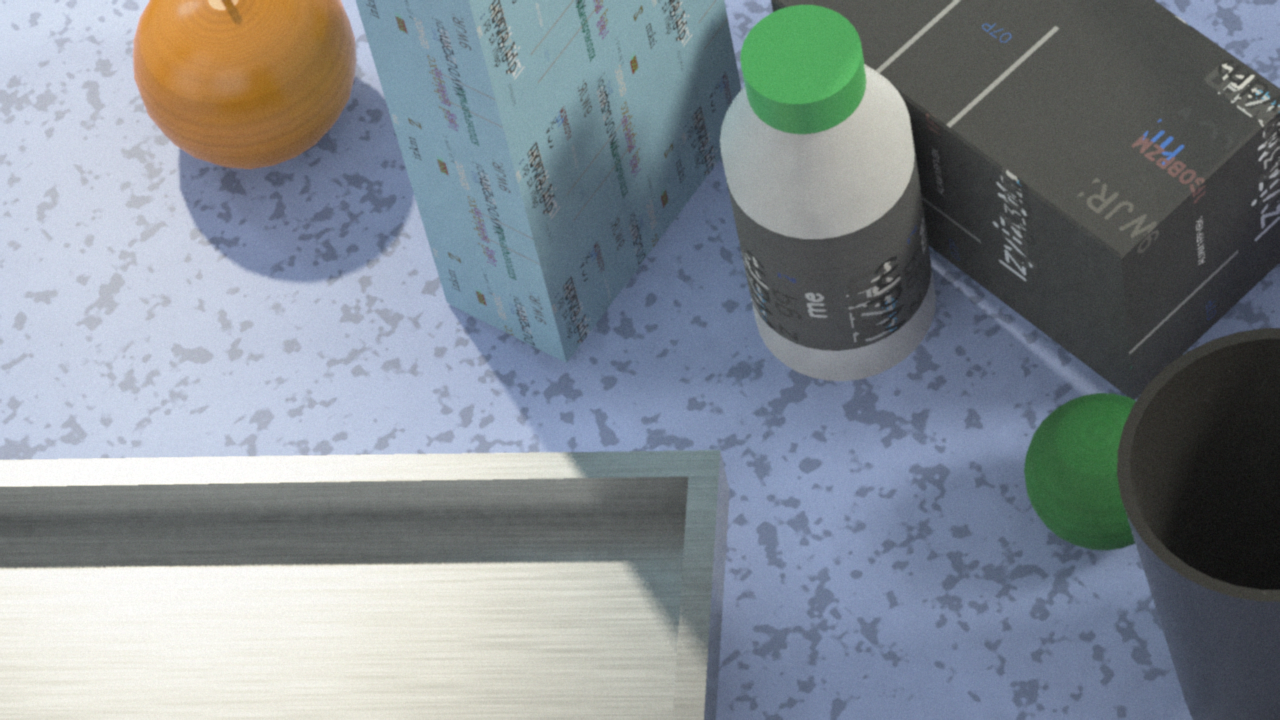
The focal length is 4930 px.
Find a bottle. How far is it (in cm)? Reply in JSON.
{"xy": [826, 200], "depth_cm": 122.6}
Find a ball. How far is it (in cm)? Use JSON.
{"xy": [1080, 472], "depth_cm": 122.8}
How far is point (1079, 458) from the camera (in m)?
1.228
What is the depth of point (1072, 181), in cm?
123.6
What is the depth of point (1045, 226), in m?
1.244
